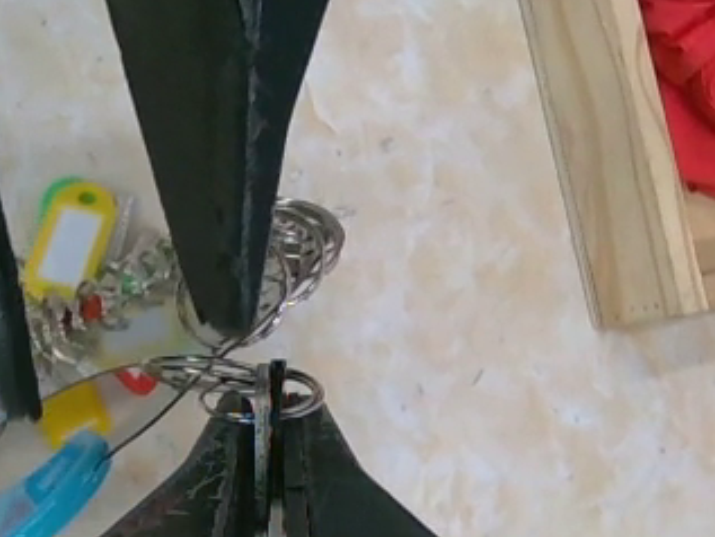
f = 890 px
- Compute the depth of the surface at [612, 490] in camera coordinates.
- around 406 millimeters
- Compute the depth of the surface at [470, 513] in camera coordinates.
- around 367 millimeters
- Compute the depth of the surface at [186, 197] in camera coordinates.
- around 130 millimeters
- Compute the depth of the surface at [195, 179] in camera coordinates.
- around 125 millimeters
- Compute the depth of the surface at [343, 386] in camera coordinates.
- around 348 millimeters
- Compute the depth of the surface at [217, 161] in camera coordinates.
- around 117 millimeters
